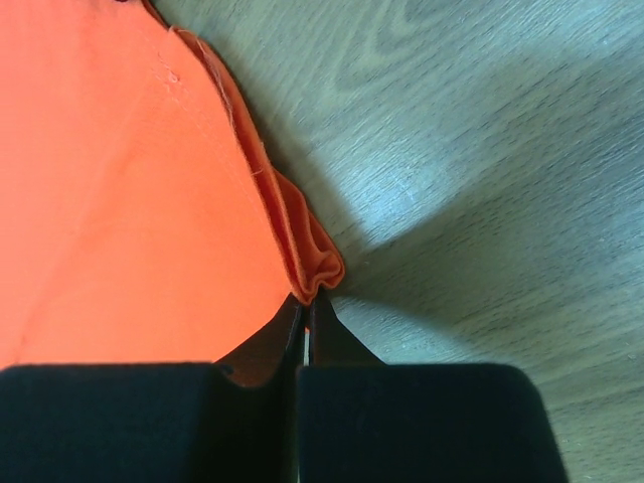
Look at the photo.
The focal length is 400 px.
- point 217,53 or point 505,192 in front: point 505,192
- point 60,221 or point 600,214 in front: point 600,214
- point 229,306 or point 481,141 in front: point 481,141
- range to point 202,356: 20 cm
